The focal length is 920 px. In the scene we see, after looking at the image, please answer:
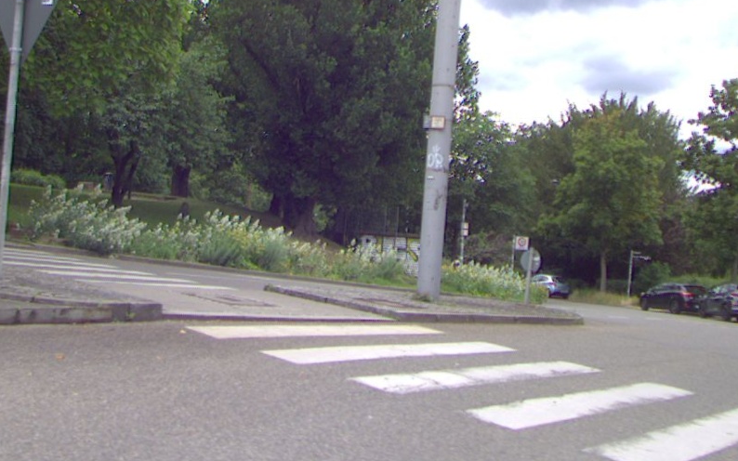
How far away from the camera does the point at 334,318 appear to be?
437 inches

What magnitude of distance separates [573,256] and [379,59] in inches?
1362

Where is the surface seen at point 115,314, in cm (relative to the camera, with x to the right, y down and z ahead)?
(-232, 74, 828)

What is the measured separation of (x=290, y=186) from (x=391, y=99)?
602 cm

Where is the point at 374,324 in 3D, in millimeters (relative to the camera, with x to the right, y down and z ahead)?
(41, 1112, 11444)

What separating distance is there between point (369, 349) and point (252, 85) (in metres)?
31.6

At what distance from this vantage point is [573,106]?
66527mm

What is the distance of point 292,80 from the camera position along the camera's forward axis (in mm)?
33063

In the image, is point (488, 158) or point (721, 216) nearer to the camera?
point (721, 216)

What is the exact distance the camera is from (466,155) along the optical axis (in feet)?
162

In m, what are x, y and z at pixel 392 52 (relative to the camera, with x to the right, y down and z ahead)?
(0.81, -6.24, 33.18)

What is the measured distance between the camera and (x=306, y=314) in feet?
36.2

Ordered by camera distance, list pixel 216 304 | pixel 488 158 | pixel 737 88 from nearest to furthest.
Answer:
pixel 216 304 → pixel 737 88 → pixel 488 158

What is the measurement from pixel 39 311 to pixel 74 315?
363 mm

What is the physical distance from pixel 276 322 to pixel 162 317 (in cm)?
165

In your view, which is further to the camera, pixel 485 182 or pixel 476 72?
pixel 485 182

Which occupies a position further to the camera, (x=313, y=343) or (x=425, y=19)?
(x=425, y=19)

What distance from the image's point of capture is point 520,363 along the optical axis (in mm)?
9932

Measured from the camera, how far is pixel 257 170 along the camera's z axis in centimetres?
3506

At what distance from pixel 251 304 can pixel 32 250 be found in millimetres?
7594

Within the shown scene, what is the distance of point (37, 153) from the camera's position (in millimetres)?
26383

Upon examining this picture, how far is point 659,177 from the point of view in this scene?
61.9 m

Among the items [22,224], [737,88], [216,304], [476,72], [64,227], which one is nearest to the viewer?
[216,304]
